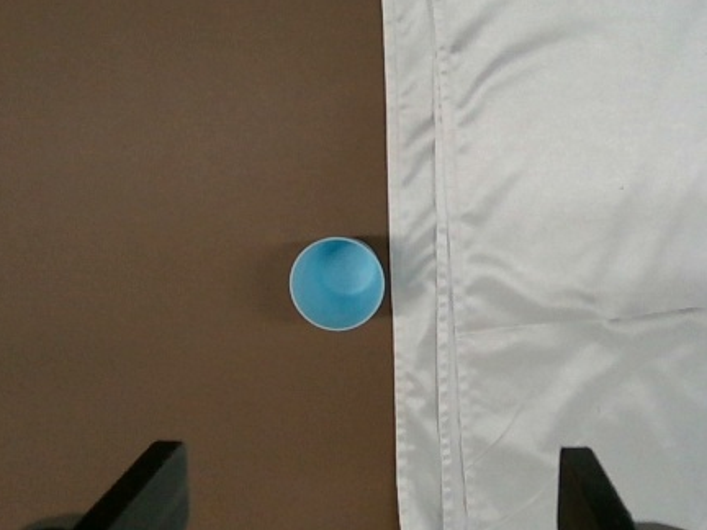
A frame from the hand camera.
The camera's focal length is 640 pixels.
Operator: Work out how far the spot at pixel 380,7 is from the camera's viewpoint.
Robot: Approximately 55.7 cm.
Operator: Which is farther from the spot the photo was taken from, the spot at pixel 143,435 or the spot at pixel 126,521?
Robot: The spot at pixel 143,435 lies farther out.
Operator: What depth would a depth sensor at the camera report for the spot at pixel 658,79?
Robot: The depth is 54.1 cm.
Operator: Find the distance between the spot at pixel 364,61 and the camera.
Robot: About 56.7 cm.
Operator: At what distance from the camera does the spot at pixel 301,381 appear?
Robot: I'd say 62.0 cm.
Operator: how far away is the spot at pixel 265,514 from the camera in this shot
Robot: Roughly 64.5 cm from the viewpoint.
Operator: Roughly how far is the spot at pixel 380,7 from the spot at pixel 143,435 in the actual scene?
Robot: ~46.4 cm
